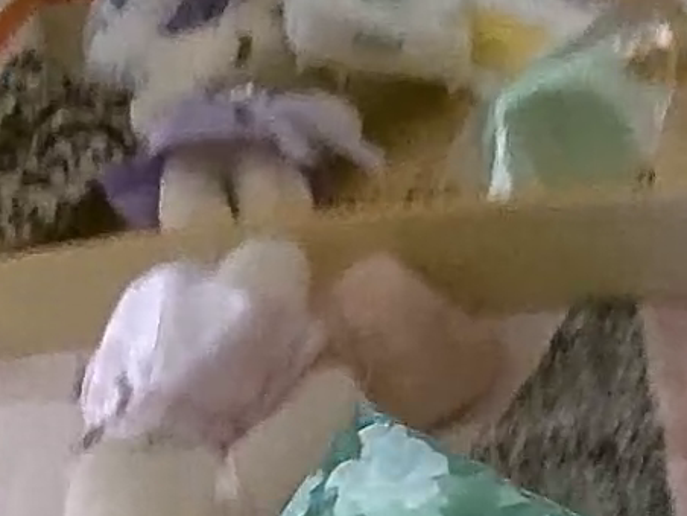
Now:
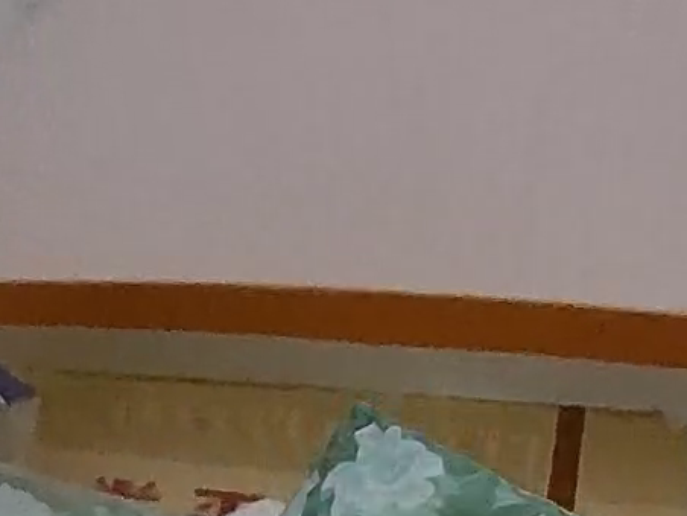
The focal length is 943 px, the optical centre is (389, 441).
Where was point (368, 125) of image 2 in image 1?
out of view
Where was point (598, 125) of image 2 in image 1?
out of view
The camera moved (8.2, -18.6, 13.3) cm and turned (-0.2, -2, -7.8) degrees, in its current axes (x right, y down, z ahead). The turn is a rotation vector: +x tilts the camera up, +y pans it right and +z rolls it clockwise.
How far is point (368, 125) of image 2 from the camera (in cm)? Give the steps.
Match in image 1: out of view, so can't triangulate
Depth by eye ≈ 32.3 cm
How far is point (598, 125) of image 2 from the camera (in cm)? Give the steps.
Match in image 1: out of view, so can't triangulate
Depth by eye ≈ 30.7 cm
